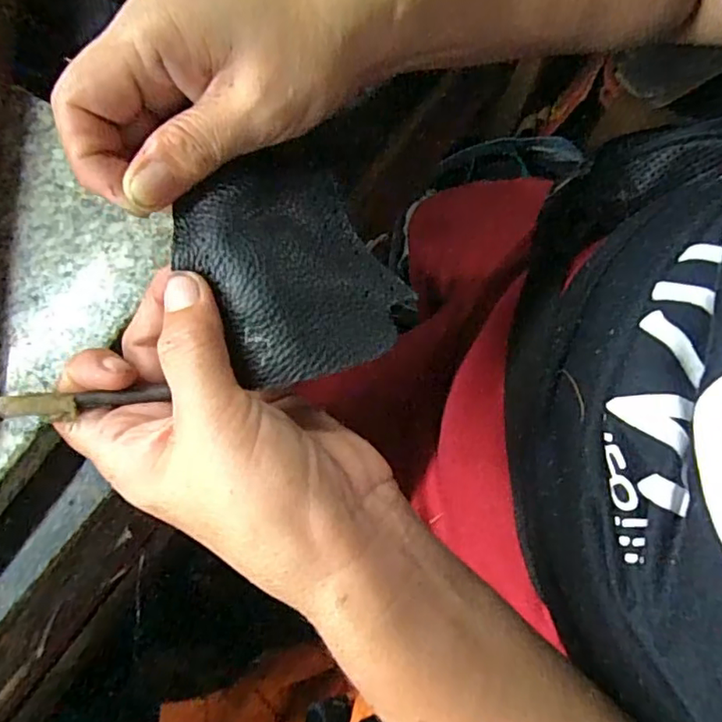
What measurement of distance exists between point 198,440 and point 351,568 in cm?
5.9

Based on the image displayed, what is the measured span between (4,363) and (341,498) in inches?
5.65

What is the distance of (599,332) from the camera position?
0.865 feet

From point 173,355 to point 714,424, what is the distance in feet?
0.599

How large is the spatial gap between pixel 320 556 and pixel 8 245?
18.1 centimetres

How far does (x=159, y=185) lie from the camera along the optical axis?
0.187 meters

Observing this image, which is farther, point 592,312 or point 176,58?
point 592,312

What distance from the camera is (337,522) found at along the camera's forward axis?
16.9cm

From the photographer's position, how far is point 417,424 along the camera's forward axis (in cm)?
41.4

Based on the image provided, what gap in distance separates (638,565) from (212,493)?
0.166 m

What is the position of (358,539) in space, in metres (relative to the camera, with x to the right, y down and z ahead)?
(-0.001, 0.054, 0.172)

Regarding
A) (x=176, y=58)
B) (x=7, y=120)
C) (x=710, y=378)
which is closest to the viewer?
(x=176, y=58)

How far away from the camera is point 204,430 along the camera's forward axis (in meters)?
0.164

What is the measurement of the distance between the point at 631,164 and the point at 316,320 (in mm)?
247

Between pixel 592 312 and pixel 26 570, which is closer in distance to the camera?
pixel 26 570

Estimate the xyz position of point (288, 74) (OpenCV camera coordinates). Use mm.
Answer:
(-24, -94, 182)

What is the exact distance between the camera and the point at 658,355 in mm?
225

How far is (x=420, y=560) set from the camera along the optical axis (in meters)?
0.190

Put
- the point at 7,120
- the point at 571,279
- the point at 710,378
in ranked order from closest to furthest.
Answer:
the point at 710,378 < the point at 7,120 < the point at 571,279

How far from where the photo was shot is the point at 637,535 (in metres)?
0.224

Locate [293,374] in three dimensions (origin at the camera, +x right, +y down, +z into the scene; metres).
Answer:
(-0.022, 0.004, 0.185)

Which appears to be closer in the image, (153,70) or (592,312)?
(153,70)

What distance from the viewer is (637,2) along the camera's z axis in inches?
10.12
